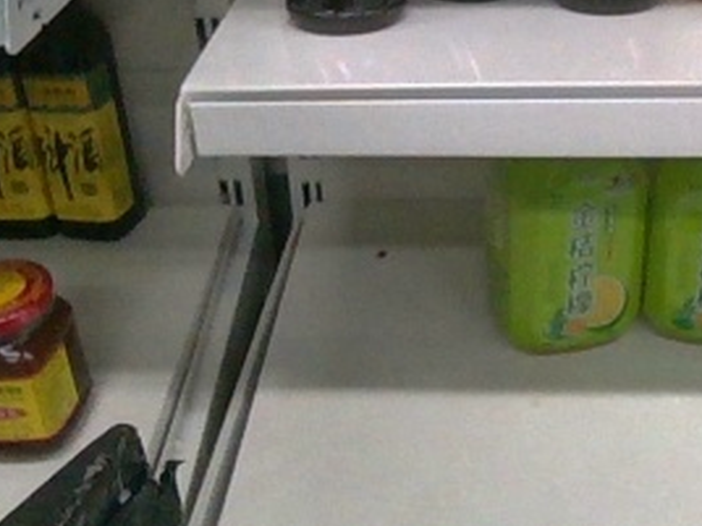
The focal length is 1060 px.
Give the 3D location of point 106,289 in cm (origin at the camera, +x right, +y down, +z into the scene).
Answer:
(-18.6, 1.8, 84.1)

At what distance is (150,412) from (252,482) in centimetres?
9.8

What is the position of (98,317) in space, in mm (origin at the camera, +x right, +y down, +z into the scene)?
(-184, 39, 811)

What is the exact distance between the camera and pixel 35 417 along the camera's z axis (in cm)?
66.2

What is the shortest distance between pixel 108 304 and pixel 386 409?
24.6 centimetres

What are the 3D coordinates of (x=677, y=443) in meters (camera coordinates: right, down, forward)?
(0.205, 0.114, 0.649)

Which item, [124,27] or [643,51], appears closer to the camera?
[643,51]

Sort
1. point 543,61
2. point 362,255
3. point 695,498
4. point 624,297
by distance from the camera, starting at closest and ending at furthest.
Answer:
point 543,61 → point 695,498 → point 624,297 → point 362,255

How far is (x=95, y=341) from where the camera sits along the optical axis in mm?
785

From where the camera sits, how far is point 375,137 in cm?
50.2

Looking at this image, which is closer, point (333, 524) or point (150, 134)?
point (333, 524)

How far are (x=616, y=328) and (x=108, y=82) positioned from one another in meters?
0.443

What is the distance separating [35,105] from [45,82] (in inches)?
0.91

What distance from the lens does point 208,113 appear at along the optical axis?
50.5 cm

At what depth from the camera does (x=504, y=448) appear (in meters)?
0.661

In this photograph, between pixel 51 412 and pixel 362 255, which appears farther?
pixel 362 255

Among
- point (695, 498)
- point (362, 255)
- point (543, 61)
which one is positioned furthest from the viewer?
point (362, 255)

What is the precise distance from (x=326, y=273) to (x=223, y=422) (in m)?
0.154

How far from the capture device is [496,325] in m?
0.760

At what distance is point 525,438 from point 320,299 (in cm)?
21.4

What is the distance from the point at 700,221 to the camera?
0.667 metres

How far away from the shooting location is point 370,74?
508mm

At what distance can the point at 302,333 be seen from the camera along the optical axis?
2.558ft
